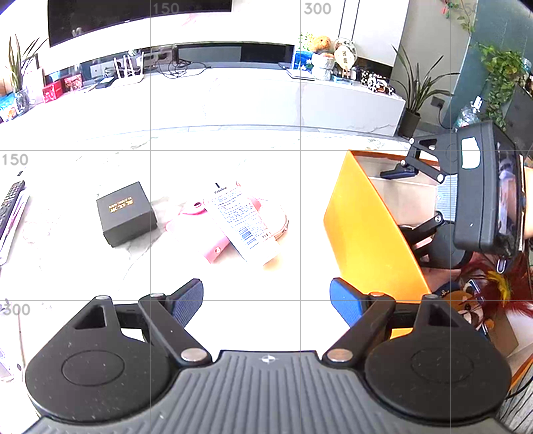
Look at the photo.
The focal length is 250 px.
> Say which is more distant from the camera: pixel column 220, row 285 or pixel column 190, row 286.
pixel column 220, row 285
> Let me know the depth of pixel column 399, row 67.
1284 millimeters
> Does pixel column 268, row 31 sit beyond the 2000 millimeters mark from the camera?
no
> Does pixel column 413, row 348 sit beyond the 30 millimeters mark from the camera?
yes
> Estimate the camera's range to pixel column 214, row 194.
266 millimeters
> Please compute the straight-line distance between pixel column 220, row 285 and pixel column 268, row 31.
1426 millimeters
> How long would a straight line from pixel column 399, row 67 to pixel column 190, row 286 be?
1856 millimeters
